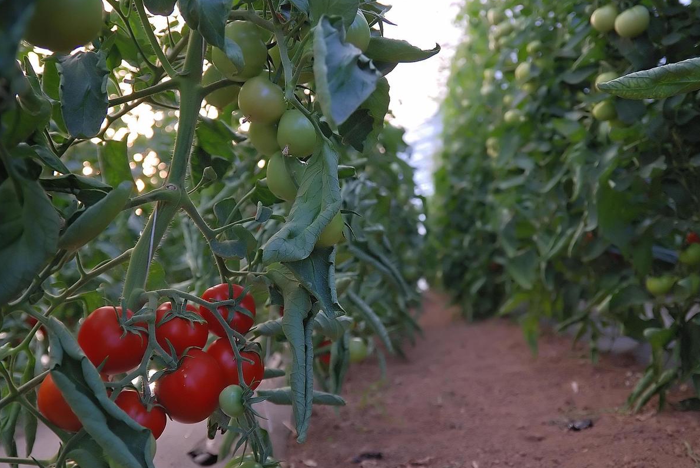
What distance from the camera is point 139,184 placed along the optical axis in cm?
174

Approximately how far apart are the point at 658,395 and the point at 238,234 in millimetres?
1255

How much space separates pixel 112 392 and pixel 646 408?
1314 mm

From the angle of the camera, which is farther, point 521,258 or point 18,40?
point 521,258

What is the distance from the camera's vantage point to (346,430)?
144 cm

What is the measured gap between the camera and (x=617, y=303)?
1.34 metres

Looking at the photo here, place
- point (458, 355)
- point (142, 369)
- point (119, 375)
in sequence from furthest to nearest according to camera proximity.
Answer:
point (458, 355), point (119, 375), point (142, 369)

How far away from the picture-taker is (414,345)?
2.25m

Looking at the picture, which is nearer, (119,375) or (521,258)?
(119,375)

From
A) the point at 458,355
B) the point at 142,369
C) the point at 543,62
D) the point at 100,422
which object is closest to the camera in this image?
the point at 100,422

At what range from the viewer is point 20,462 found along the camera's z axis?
1.73 ft

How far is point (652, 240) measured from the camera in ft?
4.28

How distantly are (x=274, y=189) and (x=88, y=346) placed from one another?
0.26 metres

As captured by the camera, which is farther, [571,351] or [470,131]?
[470,131]

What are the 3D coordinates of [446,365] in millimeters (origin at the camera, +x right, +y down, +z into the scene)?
(388, 529, 2136)

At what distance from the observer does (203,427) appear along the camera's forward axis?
1.18m

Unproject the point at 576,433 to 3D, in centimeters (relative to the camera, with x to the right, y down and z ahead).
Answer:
(54, 48, 126)

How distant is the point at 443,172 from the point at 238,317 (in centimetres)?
254

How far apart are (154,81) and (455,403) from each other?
4.34 feet

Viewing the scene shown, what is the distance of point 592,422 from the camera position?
132 centimetres

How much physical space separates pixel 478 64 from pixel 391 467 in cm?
218

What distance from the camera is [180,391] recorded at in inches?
21.9

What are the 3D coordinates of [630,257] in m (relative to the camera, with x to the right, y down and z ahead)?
(0.70, 0.06, 1.34)
